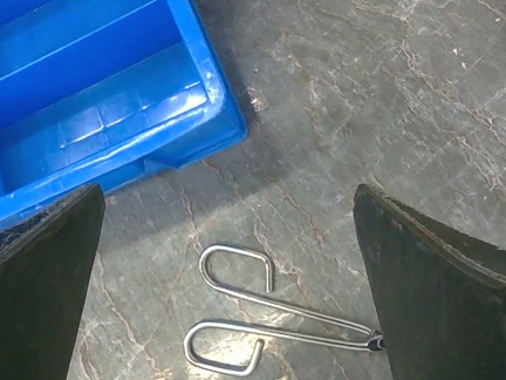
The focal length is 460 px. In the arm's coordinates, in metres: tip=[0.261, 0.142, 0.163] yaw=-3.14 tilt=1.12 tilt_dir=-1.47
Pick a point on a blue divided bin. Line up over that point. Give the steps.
Blue divided bin: at (43, 74)
Spot straight below the gripper: (276, 226)
Offset right in the image ~ -0.147 m
Offset up in the image ~ 0.098 m
Image right, in the arm's axes = (cos(yaw), sin(yaw)) = (cos(-3.14), sin(-3.14)) = (-1.000, -0.002)
Image up, in the arm's axes = (-sin(yaw), cos(yaw)) = (0.002, -1.000)
Move = offset right * image right + offset up * image up = -0.147 * (-1.000, -0.002) + 0.098 * (0.002, -1.000) = (0.147, -0.098) m
Target = tip + move = (0.261, 0.142) + (0.147, -0.098) = (0.408, 0.044) m
Length of the move = sqrt(0.147**2 + (-0.098)**2) = 0.177 m
Already lined up (within 0.02 m)? 0.177 >= 0.02, so no
